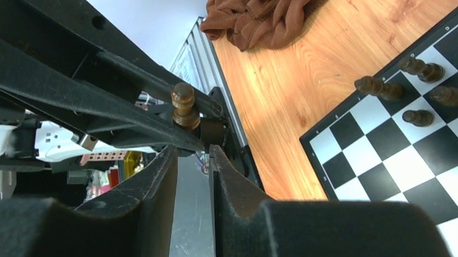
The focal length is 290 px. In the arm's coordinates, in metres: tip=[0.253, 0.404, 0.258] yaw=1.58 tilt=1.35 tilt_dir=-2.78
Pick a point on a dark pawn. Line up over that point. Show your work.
Dark pawn: pixel (420, 118)
Where the gripper would land: (403, 173)
Gap right in the image: about 0.028 m
Gap up in the image: about 0.043 m
Image right, in the arm's axes = (cos(yaw), sin(yaw)) = (cos(1.58), sin(1.58)) = (-0.009, 1.000)
Image up, in the arm's axes = (-sin(yaw), cos(yaw)) = (-1.000, -0.009)
Move = gap right * image right + gap up * image up = 0.028 * (-0.009, 1.000) + 0.043 * (-1.000, -0.009) = (-0.043, 0.028) m
New position = tip + move = (0.253, 0.404) + (-0.043, 0.028) = (0.210, 0.432) m
Length of the move = sqrt((-0.043)^2 + 0.028^2) = 0.051 m
Lined up before the move (within 0.02 m)? 0.051 >= 0.02, so no
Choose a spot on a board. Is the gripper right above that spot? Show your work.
Board: pixel (382, 159)
Where the gripper would land: (403, 173)
Gap right in the image: about -0.016 m
Gap up in the image: about 0.014 m
Image right, in the arm's axes = (cos(yaw), sin(yaw)) = (cos(1.58), sin(1.58)) = (-0.009, 1.000)
Image up, in the arm's axes = (-sin(yaw), cos(yaw)) = (-1.000, -0.009)
Move = gap right * image right + gap up * image up = -0.016 * (-0.009, 1.000) + 0.014 * (-1.000, -0.009) = (-0.014, -0.016) m
New position = tip + move = (0.253, 0.404) + (-0.014, -0.016) = (0.239, 0.388) m
Length of the move = sqrt((-0.014)^2 + (-0.016)^2) = 0.021 m
Lined up (within 0.02 m)? 0.021 >= 0.02, so no
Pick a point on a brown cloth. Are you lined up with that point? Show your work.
Brown cloth: pixel (260, 6)
Where the gripper would land: (403, 173)
Gap right in the image: about -0.141 m
Gap up in the image: about 0.257 m
Image right, in the arm's axes = (cos(yaw), sin(yaw)) = (cos(1.58), sin(1.58)) = (-0.009, 1.000)
Image up, in the arm's axes = (-sin(yaw), cos(yaw)) = (-1.000, -0.009)
Move = gap right * image right + gap up * image up = -0.141 * (-0.009, 1.000) + 0.257 * (-1.000, -0.009) = (-0.256, -0.143) m
New position = tip + move = (0.253, 0.404) + (-0.256, -0.143) = (-0.003, 0.261) m
Length of the move = sqrt((-0.256)^2 + (-0.143)^2) = 0.293 m
Lined up (within 0.02 m)? 0.293 >= 0.02, so no
